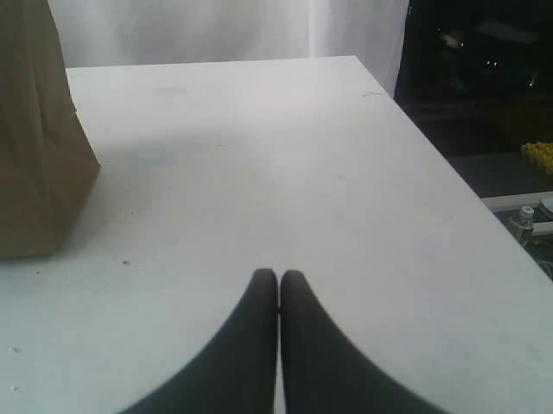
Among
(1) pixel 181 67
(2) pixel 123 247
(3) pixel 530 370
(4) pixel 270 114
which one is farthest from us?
(1) pixel 181 67

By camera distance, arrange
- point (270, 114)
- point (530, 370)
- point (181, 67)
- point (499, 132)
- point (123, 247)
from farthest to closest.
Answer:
1. point (499, 132)
2. point (181, 67)
3. point (270, 114)
4. point (123, 247)
5. point (530, 370)

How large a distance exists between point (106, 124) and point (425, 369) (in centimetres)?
44.2

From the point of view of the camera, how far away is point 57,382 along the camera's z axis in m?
0.27

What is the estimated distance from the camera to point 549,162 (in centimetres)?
178.4

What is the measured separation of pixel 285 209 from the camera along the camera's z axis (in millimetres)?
400

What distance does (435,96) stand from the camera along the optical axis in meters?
2.05

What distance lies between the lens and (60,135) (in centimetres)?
36.0

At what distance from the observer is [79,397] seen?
25.9cm

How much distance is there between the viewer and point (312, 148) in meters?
0.48

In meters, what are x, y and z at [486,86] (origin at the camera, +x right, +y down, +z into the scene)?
(1.017, -0.496, 2.069)

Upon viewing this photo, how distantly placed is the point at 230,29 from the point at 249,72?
139 mm

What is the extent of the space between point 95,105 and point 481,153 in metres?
1.75

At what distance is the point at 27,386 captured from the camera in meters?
0.26

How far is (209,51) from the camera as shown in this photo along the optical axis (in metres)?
0.76

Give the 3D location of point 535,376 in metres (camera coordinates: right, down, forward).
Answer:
(0.163, 0.118, 0.269)

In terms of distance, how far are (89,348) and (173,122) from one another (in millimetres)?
314

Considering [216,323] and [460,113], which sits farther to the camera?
[460,113]

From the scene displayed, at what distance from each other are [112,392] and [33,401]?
46 mm

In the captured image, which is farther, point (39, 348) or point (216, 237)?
point (216, 237)

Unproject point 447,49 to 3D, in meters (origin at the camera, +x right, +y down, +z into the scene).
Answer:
(0.756, -0.618, 1.894)

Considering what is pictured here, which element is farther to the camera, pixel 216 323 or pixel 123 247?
pixel 123 247

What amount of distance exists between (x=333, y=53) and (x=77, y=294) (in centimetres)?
63.3
